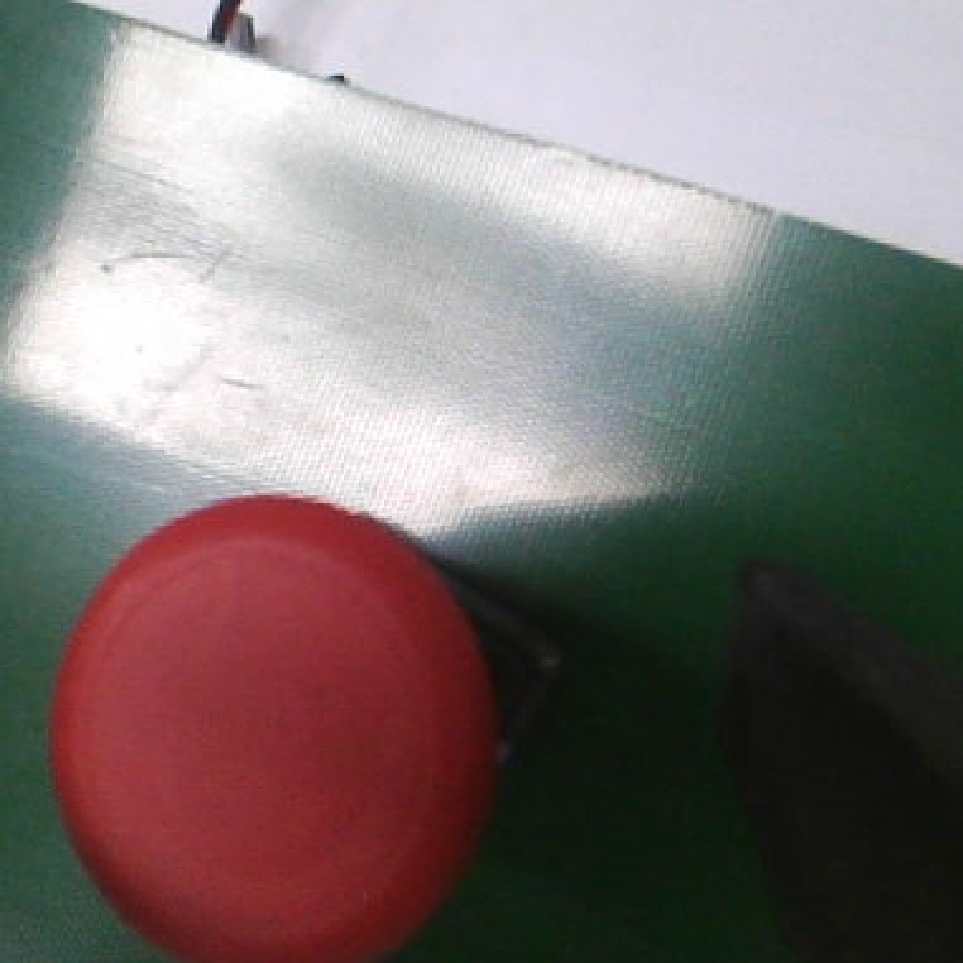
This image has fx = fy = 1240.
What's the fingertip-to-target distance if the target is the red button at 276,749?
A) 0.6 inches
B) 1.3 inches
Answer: A
